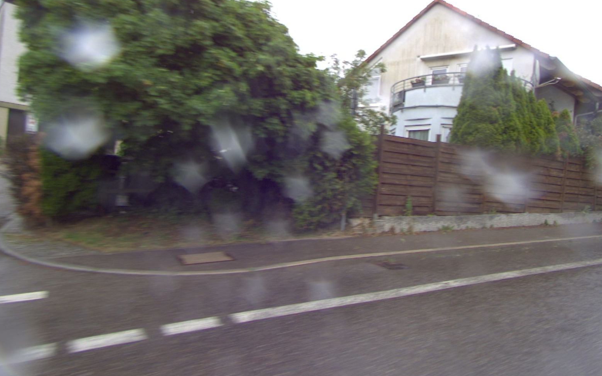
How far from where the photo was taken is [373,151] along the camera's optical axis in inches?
336

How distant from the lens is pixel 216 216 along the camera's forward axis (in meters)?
8.03

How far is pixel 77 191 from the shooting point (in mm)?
6779

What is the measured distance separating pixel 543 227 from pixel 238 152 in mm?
8832

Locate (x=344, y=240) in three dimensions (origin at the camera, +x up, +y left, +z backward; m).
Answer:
(-1.04, -0.90, -7.92)

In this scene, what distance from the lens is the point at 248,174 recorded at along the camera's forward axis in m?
8.15

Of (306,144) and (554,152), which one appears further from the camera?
(554,152)

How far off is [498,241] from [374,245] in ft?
8.92

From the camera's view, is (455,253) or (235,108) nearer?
(235,108)

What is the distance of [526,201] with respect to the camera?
11.6 m

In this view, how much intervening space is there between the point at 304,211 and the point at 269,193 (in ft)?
4.62

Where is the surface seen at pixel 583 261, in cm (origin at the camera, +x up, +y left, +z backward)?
(-129, -519, -723)

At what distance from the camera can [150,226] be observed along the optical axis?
726 cm

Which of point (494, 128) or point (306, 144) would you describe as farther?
point (494, 128)

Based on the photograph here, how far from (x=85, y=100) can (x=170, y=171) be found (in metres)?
1.70

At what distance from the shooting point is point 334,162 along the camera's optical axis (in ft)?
25.5

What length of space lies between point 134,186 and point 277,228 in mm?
3355

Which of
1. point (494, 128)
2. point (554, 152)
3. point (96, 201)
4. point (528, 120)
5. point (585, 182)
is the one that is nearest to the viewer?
point (96, 201)

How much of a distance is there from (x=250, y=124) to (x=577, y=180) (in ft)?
39.3

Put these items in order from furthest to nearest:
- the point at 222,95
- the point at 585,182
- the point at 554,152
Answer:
the point at 585,182
the point at 554,152
the point at 222,95

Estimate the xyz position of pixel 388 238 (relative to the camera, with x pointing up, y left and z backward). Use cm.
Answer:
(-106, -189, -837)

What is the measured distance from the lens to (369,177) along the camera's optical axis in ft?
27.6

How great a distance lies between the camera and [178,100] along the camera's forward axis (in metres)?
5.48
